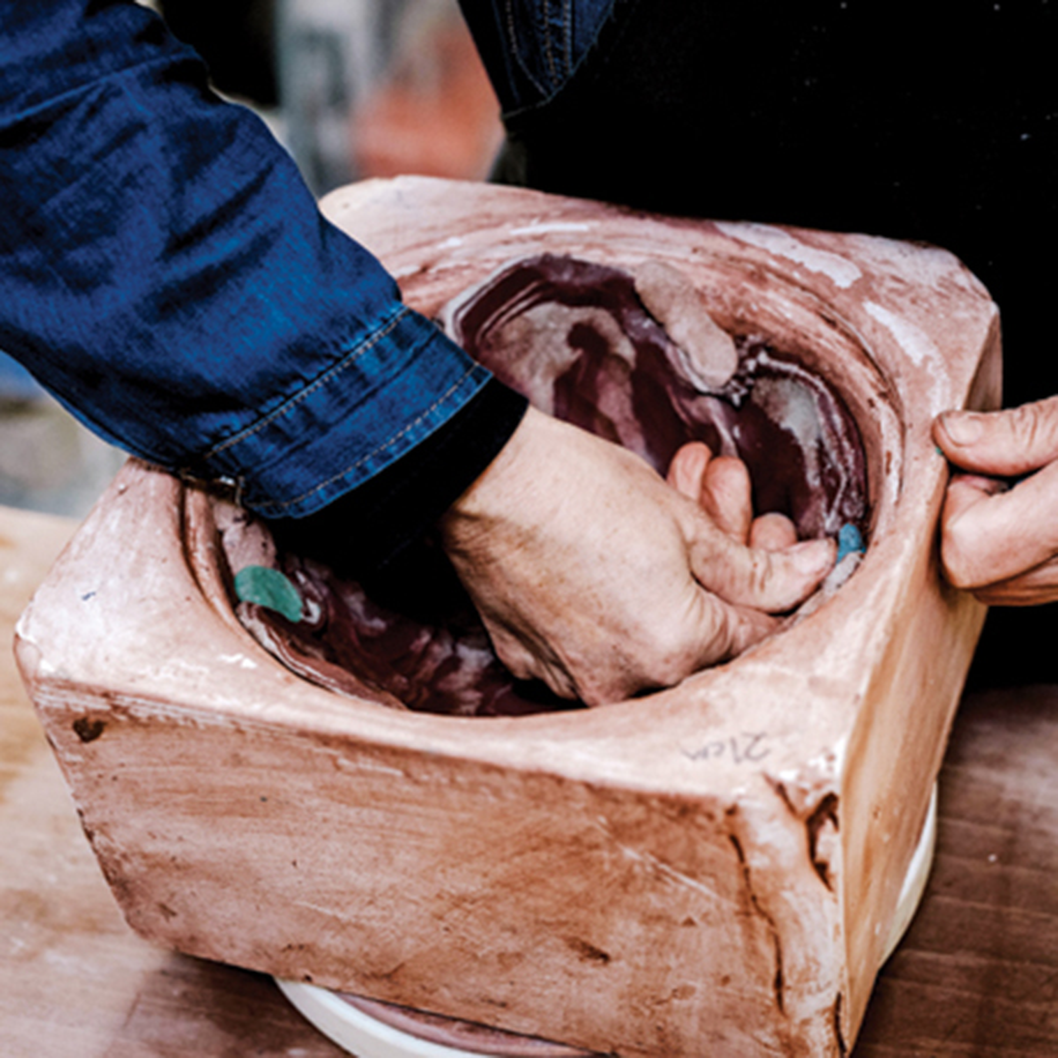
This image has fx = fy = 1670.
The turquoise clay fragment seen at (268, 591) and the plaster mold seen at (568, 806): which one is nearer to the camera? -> plaster mold
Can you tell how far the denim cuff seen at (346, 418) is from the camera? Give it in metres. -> 0.579
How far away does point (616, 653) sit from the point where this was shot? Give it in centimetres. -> 63.5
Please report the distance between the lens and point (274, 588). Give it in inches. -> 25.0
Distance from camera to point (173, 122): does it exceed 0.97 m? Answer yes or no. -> no
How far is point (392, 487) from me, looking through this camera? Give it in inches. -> 23.4
